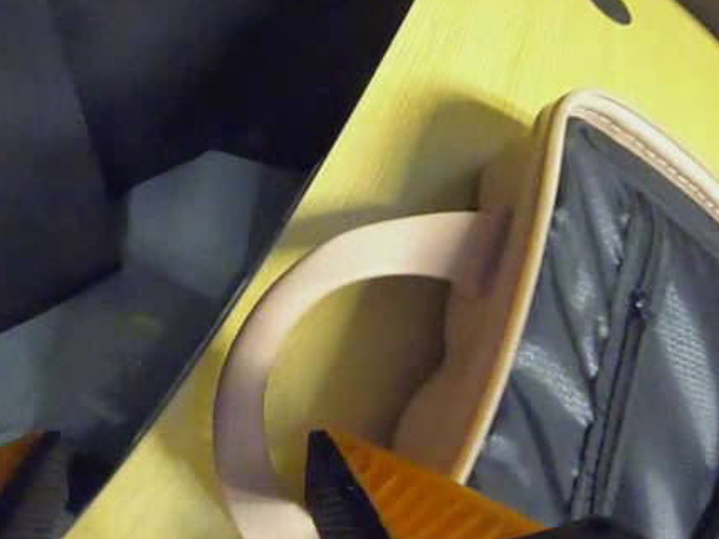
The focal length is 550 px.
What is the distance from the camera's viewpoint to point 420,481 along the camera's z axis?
0.405ft

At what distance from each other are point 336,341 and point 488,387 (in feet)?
0.228

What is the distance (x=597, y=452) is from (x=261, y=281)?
0.149 meters

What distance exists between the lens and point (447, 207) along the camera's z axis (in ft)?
0.810

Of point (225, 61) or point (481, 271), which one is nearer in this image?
point (481, 271)

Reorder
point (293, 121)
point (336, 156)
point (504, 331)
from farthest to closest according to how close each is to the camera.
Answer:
point (293, 121) > point (336, 156) > point (504, 331)

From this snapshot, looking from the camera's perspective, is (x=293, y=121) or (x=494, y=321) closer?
(x=494, y=321)

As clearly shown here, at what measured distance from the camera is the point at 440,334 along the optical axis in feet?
0.730

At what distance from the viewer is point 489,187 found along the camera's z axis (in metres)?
0.238

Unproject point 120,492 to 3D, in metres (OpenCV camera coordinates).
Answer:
(-0.074, 0.089, 0.158)

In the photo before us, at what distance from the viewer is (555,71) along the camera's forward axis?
317mm

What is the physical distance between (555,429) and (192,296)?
736 mm

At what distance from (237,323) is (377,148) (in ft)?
0.361

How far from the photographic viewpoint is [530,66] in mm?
307

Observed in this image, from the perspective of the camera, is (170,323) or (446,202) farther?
(170,323)

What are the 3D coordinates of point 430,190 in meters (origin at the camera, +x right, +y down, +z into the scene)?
(0.033, -0.039, 0.246)

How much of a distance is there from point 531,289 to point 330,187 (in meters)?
0.100

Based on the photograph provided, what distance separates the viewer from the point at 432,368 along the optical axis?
21.7 centimetres

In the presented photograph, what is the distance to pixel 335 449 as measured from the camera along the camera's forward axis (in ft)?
0.458

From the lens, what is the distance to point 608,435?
0.183 m

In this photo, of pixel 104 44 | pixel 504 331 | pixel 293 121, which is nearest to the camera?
pixel 504 331

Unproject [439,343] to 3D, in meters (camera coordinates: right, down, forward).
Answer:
(0.034, 0.034, 0.221)

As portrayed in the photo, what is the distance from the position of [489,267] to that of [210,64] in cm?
49.6
